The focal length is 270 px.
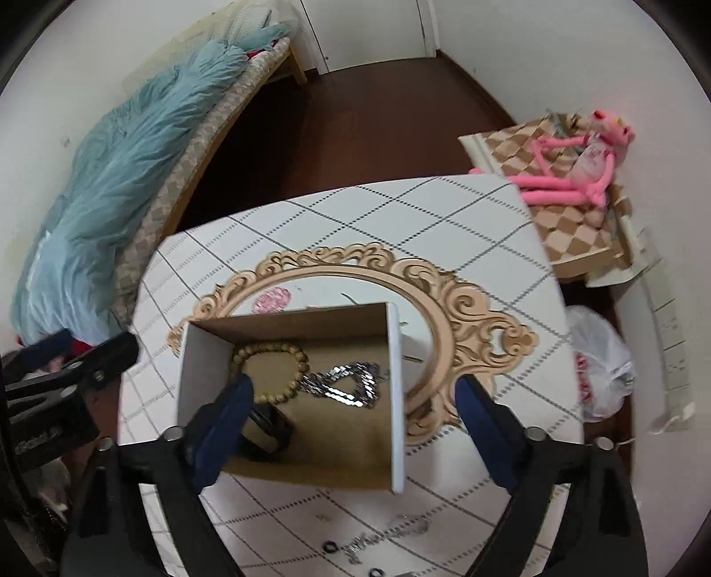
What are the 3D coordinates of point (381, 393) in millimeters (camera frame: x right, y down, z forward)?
(23, 75, 215)

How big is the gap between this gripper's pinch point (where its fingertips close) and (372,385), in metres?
0.097

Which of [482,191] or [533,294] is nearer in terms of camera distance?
[533,294]

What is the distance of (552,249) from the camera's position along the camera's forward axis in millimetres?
451

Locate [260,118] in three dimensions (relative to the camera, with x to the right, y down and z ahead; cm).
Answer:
(-61.5, -121.3, 144.1)

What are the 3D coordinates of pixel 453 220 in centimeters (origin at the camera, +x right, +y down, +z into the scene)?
(10.5, -8.5, 26.6)

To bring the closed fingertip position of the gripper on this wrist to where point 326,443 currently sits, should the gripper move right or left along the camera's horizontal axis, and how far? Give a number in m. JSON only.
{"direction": "left", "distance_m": 0.024}

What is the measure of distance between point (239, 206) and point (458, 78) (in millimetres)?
1527

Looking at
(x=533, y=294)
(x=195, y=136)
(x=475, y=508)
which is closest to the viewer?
(x=475, y=508)

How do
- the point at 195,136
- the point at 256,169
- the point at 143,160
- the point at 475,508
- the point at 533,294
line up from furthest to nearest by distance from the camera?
the point at 256,169, the point at 195,136, the point at 143,160, the point at 533,294, the point at 475,508

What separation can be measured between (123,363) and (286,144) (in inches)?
54.57

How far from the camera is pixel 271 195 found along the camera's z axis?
103.7 centimetres

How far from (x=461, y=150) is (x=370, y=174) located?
0.392 metres

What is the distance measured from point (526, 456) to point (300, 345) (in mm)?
211

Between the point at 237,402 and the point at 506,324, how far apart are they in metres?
0.215

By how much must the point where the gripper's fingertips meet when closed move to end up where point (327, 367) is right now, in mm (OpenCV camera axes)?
(-24, 21, 105)

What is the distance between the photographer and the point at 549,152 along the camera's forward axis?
1.648 feet

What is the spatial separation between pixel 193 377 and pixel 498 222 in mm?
333

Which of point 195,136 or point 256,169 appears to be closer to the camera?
point 195,136

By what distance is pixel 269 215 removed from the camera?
1.099ft

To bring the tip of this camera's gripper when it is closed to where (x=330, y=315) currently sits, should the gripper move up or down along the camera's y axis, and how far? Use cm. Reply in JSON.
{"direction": "up", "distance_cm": 2.6}

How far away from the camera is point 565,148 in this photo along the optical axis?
0.484 m

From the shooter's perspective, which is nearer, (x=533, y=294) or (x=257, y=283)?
(x=533, y=294)

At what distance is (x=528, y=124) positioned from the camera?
53.8cm

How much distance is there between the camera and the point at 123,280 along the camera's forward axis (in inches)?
16.17

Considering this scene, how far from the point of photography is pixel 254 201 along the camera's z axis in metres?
1.048

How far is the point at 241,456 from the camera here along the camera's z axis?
20.5cm
